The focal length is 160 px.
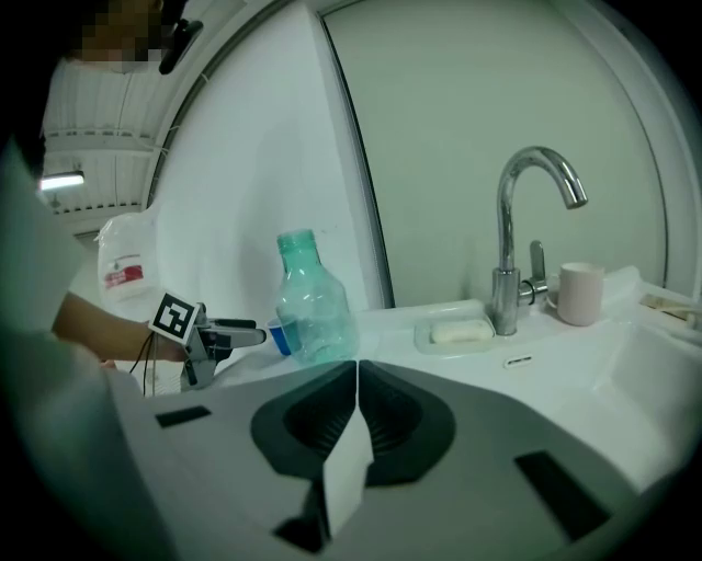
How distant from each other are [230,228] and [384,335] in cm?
63.6

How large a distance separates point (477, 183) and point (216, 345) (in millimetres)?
660

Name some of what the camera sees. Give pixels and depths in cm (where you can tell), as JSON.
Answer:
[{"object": "pinkish mug", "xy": [580, 293]}, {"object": "clear green glass jug", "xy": [313, 301]}, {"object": "chrome tap", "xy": [506, 299], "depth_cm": 20.4}, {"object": "bar", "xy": [460, 330], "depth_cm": 22.0}]

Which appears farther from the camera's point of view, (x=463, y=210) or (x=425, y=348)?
(x=463, y=210)

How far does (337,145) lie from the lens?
317 mm

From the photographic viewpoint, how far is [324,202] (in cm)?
35.3

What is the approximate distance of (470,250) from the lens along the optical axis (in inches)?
14.77

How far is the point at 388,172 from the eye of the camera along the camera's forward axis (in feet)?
1.352

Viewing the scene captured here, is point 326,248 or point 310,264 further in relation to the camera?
point 326,248

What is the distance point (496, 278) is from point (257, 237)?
602 mm

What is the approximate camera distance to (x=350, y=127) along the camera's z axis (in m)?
0.405

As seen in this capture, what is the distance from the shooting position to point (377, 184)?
1.408ft

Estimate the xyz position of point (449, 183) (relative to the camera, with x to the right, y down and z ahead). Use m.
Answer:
(0.250, -0.249, 0.362)

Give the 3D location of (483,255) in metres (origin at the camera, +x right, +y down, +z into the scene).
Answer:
(0.337, -0.060, 0.364)

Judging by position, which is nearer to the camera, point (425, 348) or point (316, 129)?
point (425, 348)

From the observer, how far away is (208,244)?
0.623m

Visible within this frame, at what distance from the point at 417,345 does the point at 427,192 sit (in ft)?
1.238

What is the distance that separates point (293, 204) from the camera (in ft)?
1.279
